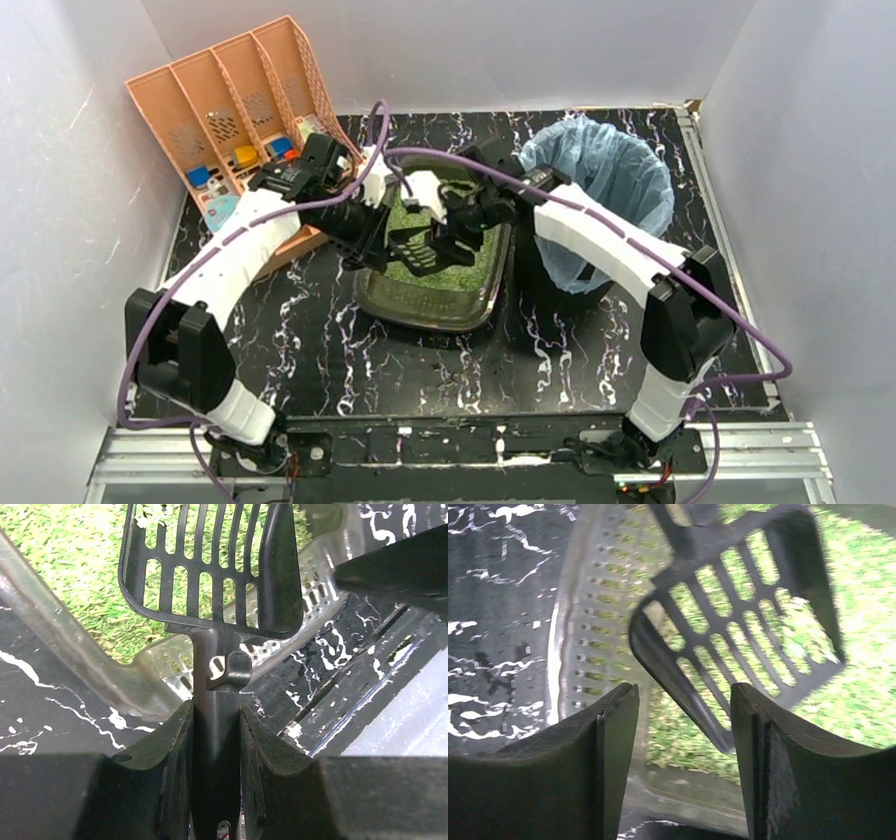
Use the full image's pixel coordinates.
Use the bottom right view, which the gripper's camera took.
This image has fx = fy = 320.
[request] Moving forward 6 cm along where it's aimed, does the hand stay short of the litter @ (893, 654)?
[reply] yes
[request] Tell me which way, left or right, the TCP should go for the scoop @ (739, 621).
[reply] right
[request] What's the distance from my viewpoint to the scoop @ (739, 621), in cm?
[reply] 16.3 cm
[request] Estimate the left/right move needed to align the gripper with the litter @ (893, 654). (in cm)
[reply] 18.3 cm right
